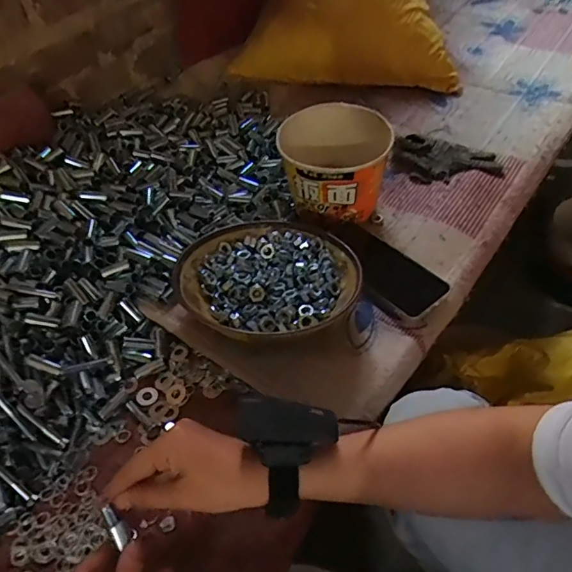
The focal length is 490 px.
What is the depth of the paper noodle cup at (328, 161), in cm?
64.5
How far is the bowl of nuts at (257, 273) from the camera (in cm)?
54.9
